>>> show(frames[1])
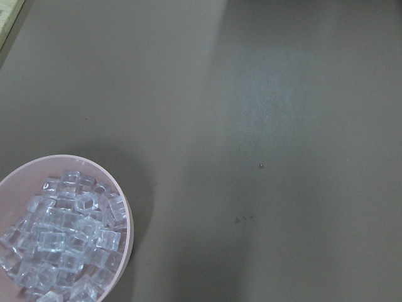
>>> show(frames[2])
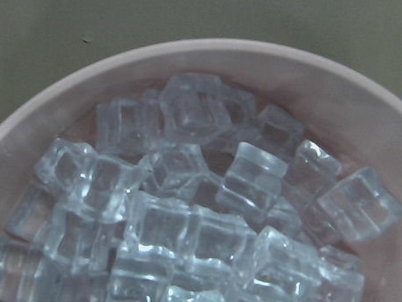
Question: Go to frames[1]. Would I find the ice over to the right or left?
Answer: left

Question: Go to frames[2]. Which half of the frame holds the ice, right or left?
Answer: right

